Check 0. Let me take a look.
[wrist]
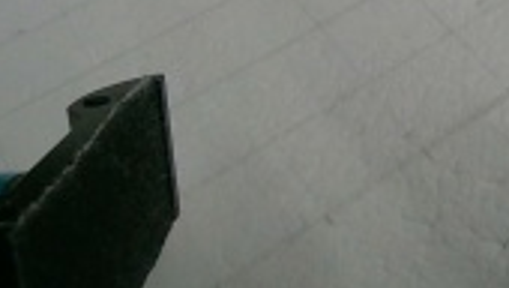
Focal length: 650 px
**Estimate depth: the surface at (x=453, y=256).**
0.12 metres

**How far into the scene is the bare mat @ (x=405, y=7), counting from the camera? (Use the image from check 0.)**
0.15 metres

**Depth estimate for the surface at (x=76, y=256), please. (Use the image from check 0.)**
0.08 metres

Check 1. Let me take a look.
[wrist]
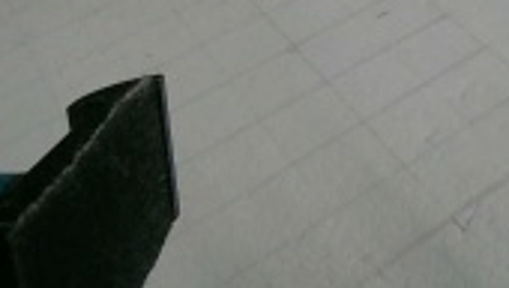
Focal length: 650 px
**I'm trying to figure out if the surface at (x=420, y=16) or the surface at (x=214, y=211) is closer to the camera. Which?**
the surface at (x=214, y=211)

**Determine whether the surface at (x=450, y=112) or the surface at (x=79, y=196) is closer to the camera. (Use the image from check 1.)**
the surface at (x=79, y=196)

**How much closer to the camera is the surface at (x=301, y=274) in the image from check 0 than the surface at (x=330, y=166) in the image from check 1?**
0.06 metres

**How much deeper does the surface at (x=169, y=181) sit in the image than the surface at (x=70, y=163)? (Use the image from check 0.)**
0.03 metres

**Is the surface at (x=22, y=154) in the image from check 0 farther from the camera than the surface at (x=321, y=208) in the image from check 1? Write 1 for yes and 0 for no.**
0

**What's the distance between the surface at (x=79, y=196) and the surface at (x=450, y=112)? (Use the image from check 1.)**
0.13 metres

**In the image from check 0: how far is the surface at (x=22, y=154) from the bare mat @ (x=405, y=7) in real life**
0.09 metres

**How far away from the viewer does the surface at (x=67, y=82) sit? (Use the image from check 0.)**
0.15 metres

